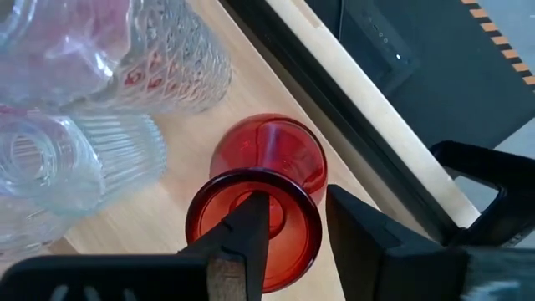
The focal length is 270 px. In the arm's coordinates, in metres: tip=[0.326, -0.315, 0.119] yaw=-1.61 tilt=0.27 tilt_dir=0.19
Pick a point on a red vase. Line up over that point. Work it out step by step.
Red vase: pixel (268, 159)
Going straight down, the gripper lands at: (298, 197)
Error right in the image ~ -0.013 m
Error up in the image ~ 0.015 m
Image right, in the arm's axes = (cos(yaw), sin(yaw)) = (cos(-1.61), sin(-1.61)) = (-0.039, -0.999)
Image up, in the arm's axes = (-sin(yaw), cos(yaw)) = (0.999, -0.039)
Move = error right * image right + error up * image up = -0.013 * (-0.039, -0.999) + 0.015 * (0.999, -0.039) = (0.015, 0.012) m
New position = tip + move = (0.326, -0.315) + (0.015, 0.012) = (0.341, -0.303) m
Length of the move = sqrt(0.015**2 + 0.012**2) = 0.019 m
Lined up before the move (within 0.02 m)? 0.019 < 0.02, so yes
